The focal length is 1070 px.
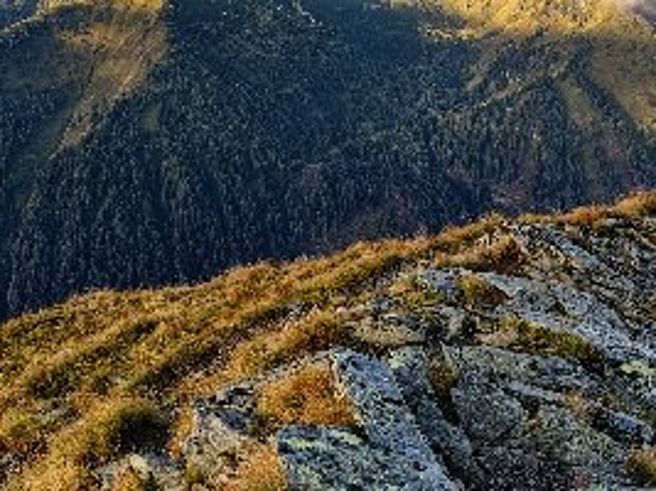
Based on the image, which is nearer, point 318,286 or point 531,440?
point 531,440

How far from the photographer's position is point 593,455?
844 inches

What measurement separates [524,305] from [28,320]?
21.8m

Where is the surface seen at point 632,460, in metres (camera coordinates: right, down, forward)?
(5.73, 4.07, 20.94)

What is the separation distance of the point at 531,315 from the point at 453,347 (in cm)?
358

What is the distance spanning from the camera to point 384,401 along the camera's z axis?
2077 cm

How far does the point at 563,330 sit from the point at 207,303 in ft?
48.2

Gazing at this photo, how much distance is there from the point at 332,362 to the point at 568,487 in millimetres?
5155

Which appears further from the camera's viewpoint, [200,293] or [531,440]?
[200,293]

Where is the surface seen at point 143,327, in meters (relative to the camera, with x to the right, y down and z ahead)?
(-6.19, 2.77, 35.67)

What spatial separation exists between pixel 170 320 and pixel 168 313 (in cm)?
133

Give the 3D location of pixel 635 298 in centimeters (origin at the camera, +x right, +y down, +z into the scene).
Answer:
(938, 162, 3399)

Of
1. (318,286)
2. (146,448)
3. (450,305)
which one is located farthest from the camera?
(318,286)

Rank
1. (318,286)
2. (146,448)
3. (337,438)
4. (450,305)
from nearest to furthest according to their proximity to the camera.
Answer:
(337,438) < (146,448) < (450,305) < (318,286)

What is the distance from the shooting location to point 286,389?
21.7 metres

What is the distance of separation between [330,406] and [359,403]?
1.83ft

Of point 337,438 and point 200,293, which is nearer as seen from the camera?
point 337,438

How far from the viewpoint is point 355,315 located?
2764cm

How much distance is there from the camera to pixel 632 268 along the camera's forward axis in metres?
38.5

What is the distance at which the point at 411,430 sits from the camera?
65.3 ft

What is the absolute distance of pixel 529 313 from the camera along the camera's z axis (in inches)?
1107

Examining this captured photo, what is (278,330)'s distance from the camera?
30.8 metres

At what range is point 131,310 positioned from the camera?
40941 mm
